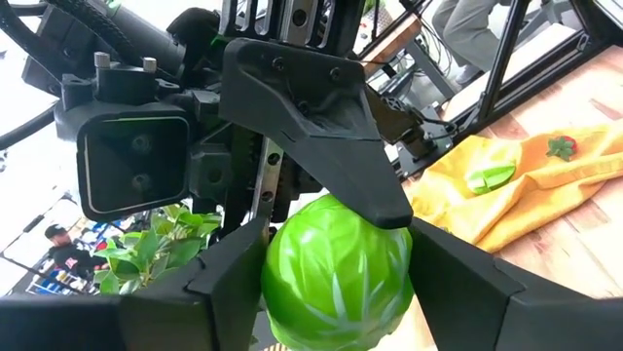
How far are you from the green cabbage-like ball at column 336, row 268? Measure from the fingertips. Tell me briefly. 1.2in.
